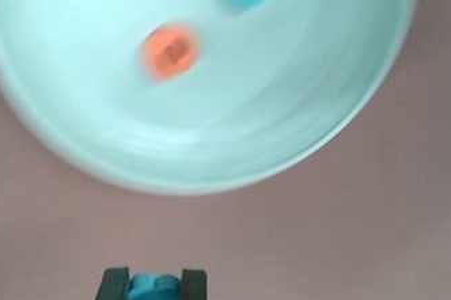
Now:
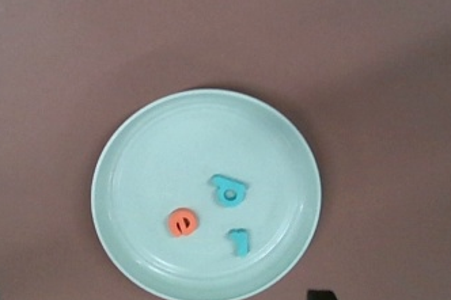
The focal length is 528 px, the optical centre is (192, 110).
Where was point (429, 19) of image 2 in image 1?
out of view
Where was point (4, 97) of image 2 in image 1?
out of view
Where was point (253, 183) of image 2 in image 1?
out of view
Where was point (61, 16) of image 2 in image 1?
out of view
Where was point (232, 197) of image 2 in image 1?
out of view
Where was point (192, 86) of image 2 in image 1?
out of view
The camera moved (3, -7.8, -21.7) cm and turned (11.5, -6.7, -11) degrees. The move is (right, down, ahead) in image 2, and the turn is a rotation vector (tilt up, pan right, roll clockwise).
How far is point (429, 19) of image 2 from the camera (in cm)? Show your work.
Same point in image 1: out of view, so can't triangulate
Depth by eye ~ 44.6 cm
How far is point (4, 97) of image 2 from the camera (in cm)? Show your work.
Same point in image 1: out of view, so can't triangulate
Depth by eye ~ 45.8 cm
